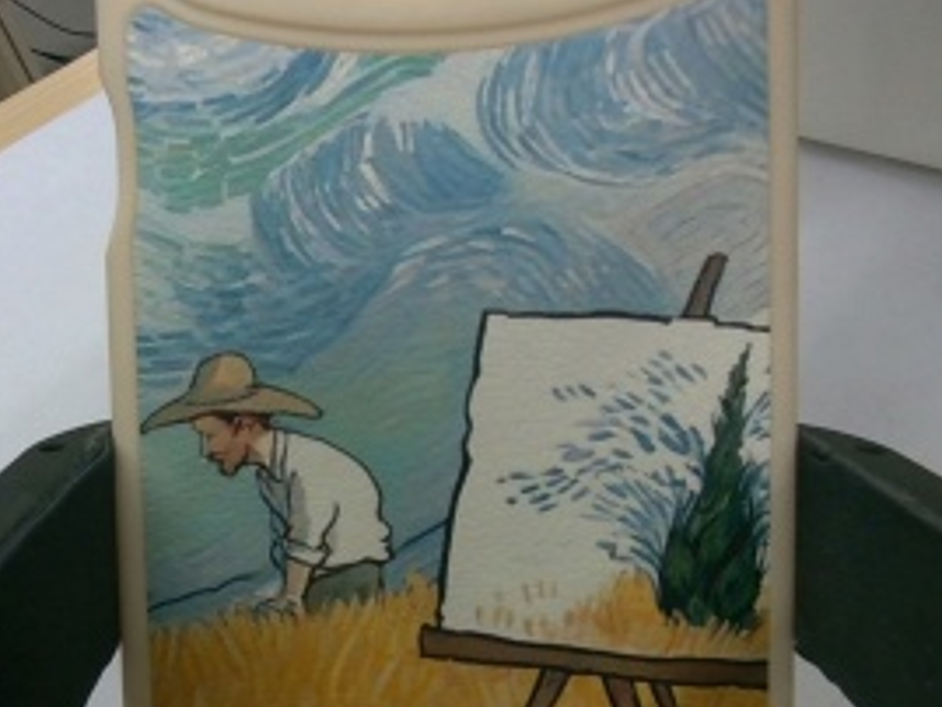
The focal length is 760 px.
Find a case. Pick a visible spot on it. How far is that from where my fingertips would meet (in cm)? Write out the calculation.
Where the fingertips would meet: pixel (450, 456), depth ~ 11.4 cm
Case: pixel (449, 421), depth ~ 7.9 cm
Forward = object depth - fingertip depth = 7.9 - 11.4 = -3.5 cm
Right of the fingertips ~ -0.3 cm
Down from the fingertips ~ -0.6 cm
Straight-line distance = sqrt(forward**2 + right**2 + down**2) = sqrt((-3.5)**2 + (-0.3)**2 + (-0.6)**2) = 3.6 cm
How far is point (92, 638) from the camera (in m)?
0.078
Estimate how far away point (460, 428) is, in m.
0.079
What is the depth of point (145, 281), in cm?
8.1
